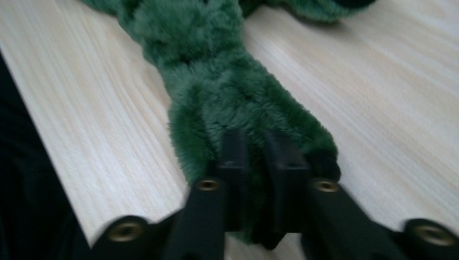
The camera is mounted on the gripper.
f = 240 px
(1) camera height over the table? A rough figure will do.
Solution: The camera is at 119 mm.
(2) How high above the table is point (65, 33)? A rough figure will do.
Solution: Its height is 0 mm.
